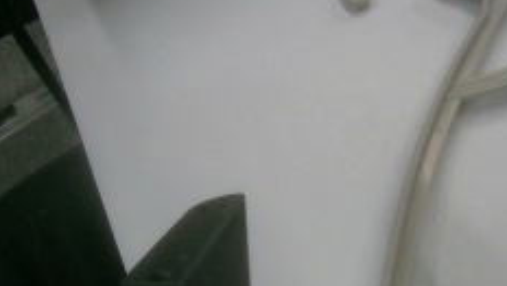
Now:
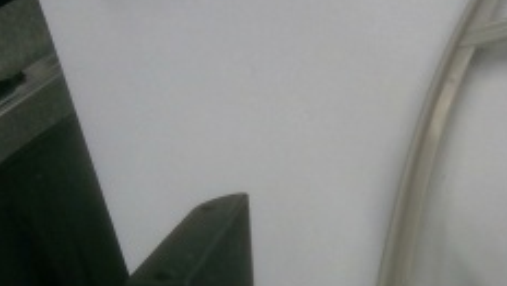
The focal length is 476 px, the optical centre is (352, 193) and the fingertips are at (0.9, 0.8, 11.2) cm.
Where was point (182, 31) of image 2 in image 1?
[187, 76]
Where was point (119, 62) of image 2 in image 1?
[127, 104]
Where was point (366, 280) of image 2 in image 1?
out of view
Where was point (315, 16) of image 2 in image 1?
[313, 67]
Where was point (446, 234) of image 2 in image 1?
[438, 270]
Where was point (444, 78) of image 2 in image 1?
[433, 127]
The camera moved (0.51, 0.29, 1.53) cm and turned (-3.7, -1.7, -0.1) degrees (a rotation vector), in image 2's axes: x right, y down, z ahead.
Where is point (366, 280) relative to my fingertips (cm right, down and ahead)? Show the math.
Match in image 1: out of view, so can't triangulate
Depth by eye ≈ 16.0 cm
Right of the camera = (x - centre x) × depth / focal length = (366 - 352) × 16.0 / 476 = 0.5 cm
Down from the camera = (y - centre y) × depth / focal length = (280 - 193) × 16.0 / 476 = 2.9 cm
From the fingertips = (right, down, depth) - fingertips = (0.5, 2.9, 16.0) - (0.9, 0.8, 11.2) = (-0.4, 2.1, 4.8) cm
Between the fingers? no
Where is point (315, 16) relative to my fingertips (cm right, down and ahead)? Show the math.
Match in image 1: (313, 67)
Lens distortion: small
Without the rotation = (313, 67) rotated by (3.7, 1.7, 0.1) degrees = (327, 34)
Parallax in y = 34 - 16 = 18 px
Pixels from centre = 34 - 193 = -159 px
Depth = (focal length × move down - pixels from centre × move ahead) / parallax = (476 × 0.29 - (-159) × 1.53) / 18 = (138.04 - (-243.27)) / 18 = 381.31 / 18 = 21.2 cm
Right of the camera = (x - centre x) × depth / focal length = (315 - 352) × 21.2 / 476 = -1.6 cm
Down from the camera = (y - centre y) × depth / focal length = (16 - 193) × 21.2 / 476 = -7.9 cm
From the fingertips = (right, down, depth) - fingertips = (-1.6, -7.9, 21.2) - (0.9, 0.8, 11.2) = (-2.5, -8.7, 10.0) cm
Between the fingers? no
